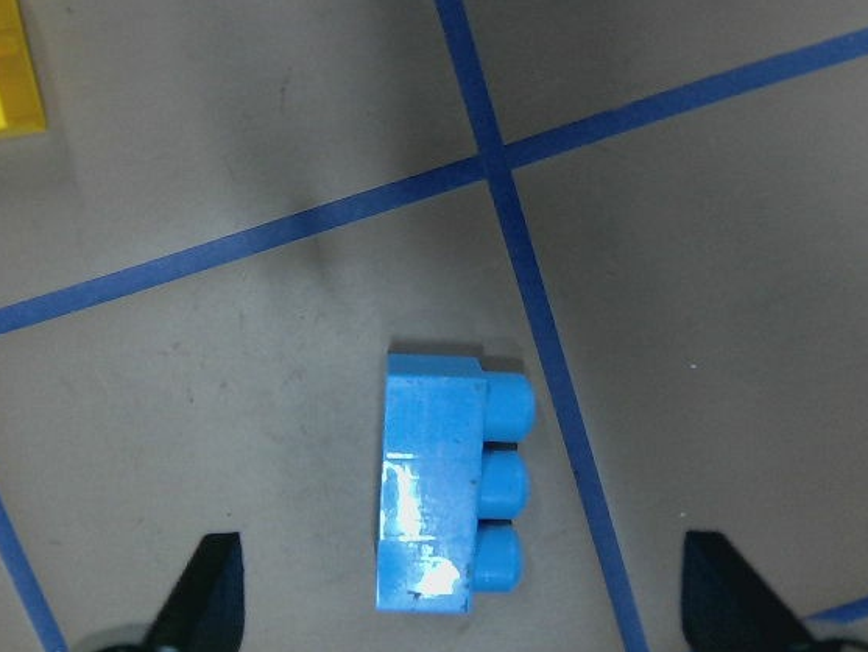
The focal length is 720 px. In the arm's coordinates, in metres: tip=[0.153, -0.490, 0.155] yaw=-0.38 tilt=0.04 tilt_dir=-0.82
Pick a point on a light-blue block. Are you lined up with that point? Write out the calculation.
Light-blue block: at (449, 484)
Spot straight below the gripper: (435, 403)
Error right in the image ~ 0.004 m
Error up in the image ~ -0.032 m
Image right, in the arm's axes = (cos(yaw), sin(yaw)) = (cos(-0.38), sin(-0.38)) = (0.929, -0.371)
Image up, in the arm's axes = (-sin(yaw), cos(yaw)) = (0.371, 0.929)
Move = error right * image right + error up * image up = 0.004 * (0.929, -0.371) + (-0.032) * (0.371, 0.929) = (-0.008, -0.031) m
New position = tip + move = (0.153, -0.490) + (-0.008, -0.031) = (0.145, -0.521) m
Length of the move = sqrt((-0.008)**2 + (-0.031)**2) = 0.032 m
Lined up (within 0.02 m)? 0.032 >= 0.02, so no
